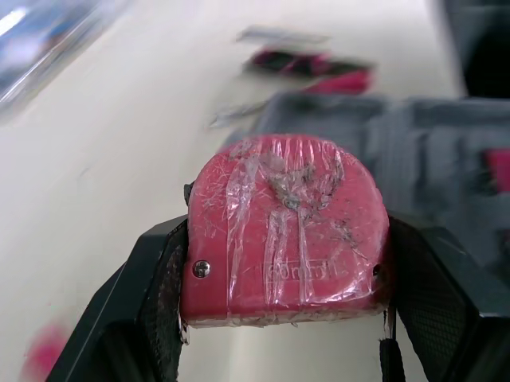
The red tape measure at (283,231) less wide than 4 inches? (yes/no)
Yes
Please tell me the depth of the red tape measure at (283,231) as seen from the camera. (in inches) No need to be exact. Write numbers in words.
Three inches
